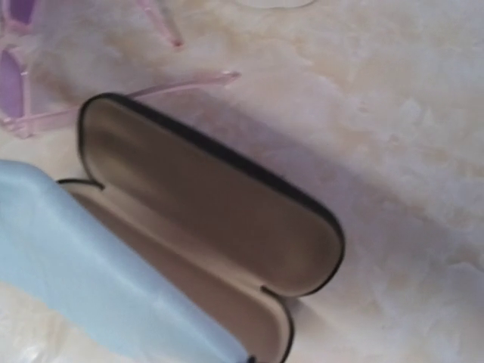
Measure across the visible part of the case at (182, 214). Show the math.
Actual size ≈ 15.5 cm
Opposite edges: (78, 148), (306, 294)
Size in pixels = √((306 - 78)² + (294 - 148)²) = 271 px
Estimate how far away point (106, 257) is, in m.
0.105
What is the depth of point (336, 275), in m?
0.212
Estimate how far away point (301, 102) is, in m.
0.239
